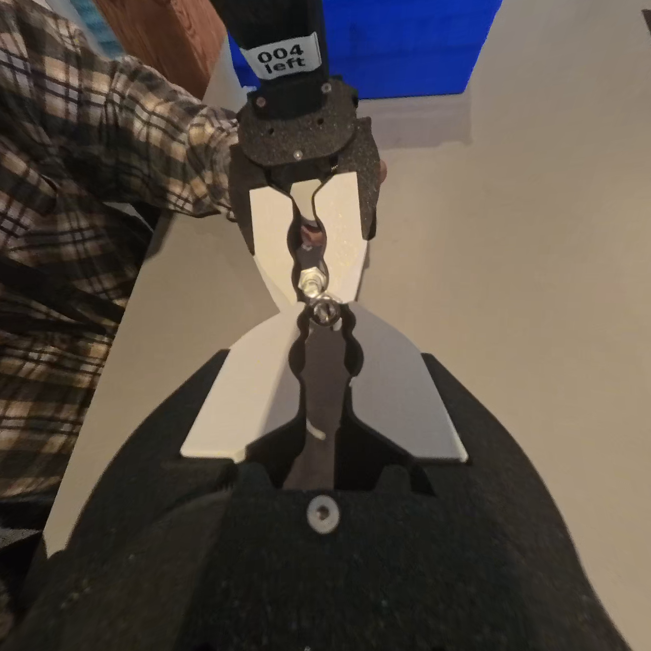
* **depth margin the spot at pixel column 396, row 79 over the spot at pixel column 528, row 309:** 84 millimetres.
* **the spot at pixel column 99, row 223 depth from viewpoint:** 338 millimetres.
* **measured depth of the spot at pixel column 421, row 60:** 309 millimetres.
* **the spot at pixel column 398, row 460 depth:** 63 millimetres.
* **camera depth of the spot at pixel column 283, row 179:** 175 millimetres.
